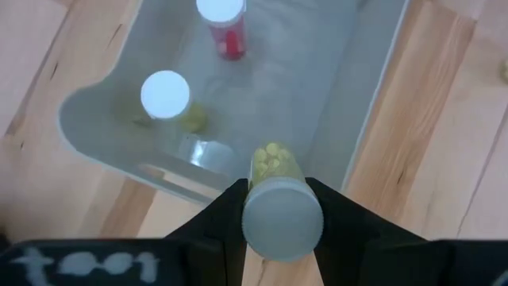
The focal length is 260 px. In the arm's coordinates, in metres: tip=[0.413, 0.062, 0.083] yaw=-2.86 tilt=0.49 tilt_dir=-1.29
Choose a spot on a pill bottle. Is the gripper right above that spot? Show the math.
Pill bottle: pixel (275, 162)
Spot straight below the gripper: (279, 191)
Gap right in the picture ≈ -0.003 m
Gap up in the picture ≈ 0.012 m
Picture right, in the arm's axes = (cos(yaw), sin(yaw)) = (cos(-2.86), sin(-2.86)) = (-0.961, -0.278)
Picture up, in the arm's axes = (-sin(yaw), cos(yaw)) = (0.278, -0.961)
Move = gap right × picture right + gap up × picture up = -0.003 × (-0.961, -0.278) + 0.012 × (0.278, -0.961) = (0.006, -0.011) m
Target = tip + move = (0.413, 0.062) + (0.006, -0.011) = (0.419, 0.051) m
Distance to move = √(0.006² + (-0.011)²) = 0.013 m
Lined up (within 0.02 m)? 0.013 < 0.02, so yes
